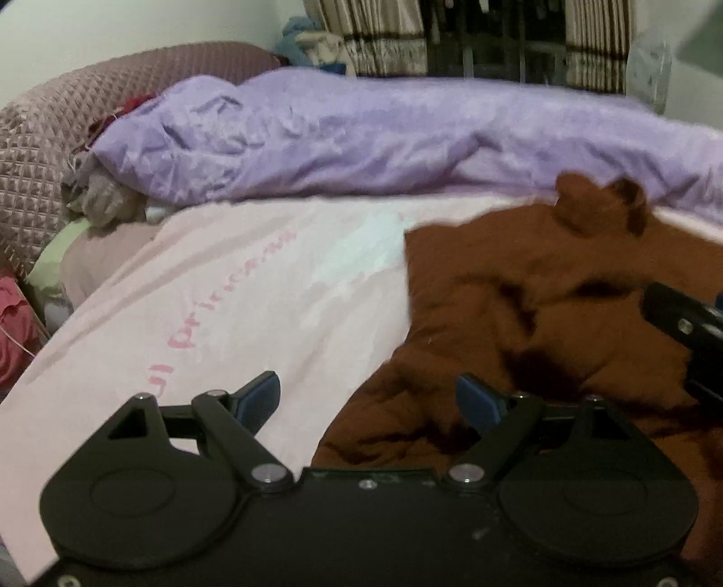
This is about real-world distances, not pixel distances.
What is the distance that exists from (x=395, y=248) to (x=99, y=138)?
0.75 m

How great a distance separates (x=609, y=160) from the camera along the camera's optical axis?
1.292 ft

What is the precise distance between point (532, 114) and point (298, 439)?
0.66 m

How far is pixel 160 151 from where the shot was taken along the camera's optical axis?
0.57 meters

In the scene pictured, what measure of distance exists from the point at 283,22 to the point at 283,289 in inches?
103.46

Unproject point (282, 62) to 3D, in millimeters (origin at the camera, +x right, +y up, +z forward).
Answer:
(-568, 1504, 1754)

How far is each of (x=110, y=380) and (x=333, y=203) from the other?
359 millimetres

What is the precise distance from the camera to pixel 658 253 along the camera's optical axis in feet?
0.85

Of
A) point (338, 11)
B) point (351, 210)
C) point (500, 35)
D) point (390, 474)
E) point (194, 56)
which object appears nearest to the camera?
point (390, 474)

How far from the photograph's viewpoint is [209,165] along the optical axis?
54.7 centimetres

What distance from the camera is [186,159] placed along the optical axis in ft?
1.84

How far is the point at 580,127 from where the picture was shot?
470 mm

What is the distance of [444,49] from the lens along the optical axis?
8.153 ft

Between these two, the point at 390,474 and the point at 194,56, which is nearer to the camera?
the point at 390,474

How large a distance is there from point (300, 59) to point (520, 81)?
2.19 meters

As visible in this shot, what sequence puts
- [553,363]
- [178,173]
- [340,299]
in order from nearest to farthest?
[553,363] < [340,299] < [178,173]

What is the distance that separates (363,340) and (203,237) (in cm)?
31.4

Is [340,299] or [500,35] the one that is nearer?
[340,299]

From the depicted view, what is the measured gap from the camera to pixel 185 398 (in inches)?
9.20

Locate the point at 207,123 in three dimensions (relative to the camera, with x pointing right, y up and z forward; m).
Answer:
(-0.370, 0.390, 0.634)

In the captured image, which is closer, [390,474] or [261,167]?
[390,474]

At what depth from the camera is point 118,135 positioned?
54.0cm

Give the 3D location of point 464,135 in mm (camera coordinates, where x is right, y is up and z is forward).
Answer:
(141, 240, 455)
